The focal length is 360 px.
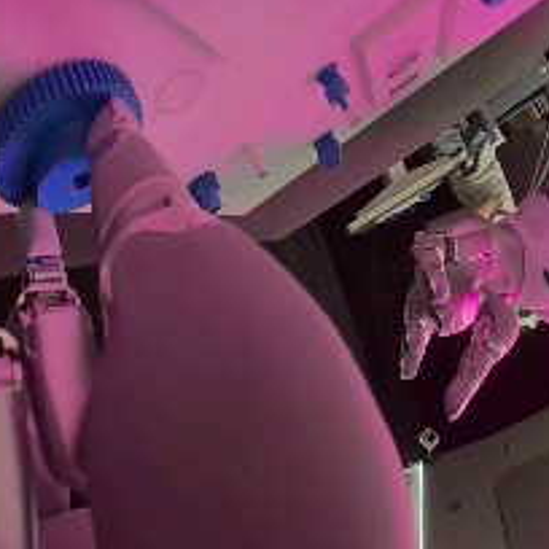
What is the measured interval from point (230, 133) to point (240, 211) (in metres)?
0.178

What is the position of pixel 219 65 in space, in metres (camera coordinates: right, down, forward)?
(-0.019, -0.071, 0.146)

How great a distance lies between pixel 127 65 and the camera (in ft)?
0.365

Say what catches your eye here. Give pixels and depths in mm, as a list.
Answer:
- gear (57, 133): 99 mm

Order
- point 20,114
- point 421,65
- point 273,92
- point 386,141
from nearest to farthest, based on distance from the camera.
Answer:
point 20,114 < point 273,92 < point 421,65 < point 386,141

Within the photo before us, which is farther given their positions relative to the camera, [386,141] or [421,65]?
[386,141]

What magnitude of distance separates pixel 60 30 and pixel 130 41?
26 mm

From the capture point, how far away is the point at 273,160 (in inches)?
11.47

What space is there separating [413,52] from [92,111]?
0.208 meters

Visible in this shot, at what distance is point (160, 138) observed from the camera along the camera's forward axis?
166 millimetres

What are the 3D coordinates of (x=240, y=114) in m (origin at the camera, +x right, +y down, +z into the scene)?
(-0.015, -0.070, 0.195)

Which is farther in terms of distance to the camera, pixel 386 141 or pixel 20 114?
pixel 386 141

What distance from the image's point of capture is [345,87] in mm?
201

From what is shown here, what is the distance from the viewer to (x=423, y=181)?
1.572m

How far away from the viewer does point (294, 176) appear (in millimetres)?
378

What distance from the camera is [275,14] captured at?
0.404 feet

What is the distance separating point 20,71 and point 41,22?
0.016 meters

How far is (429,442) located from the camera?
8.493 feet
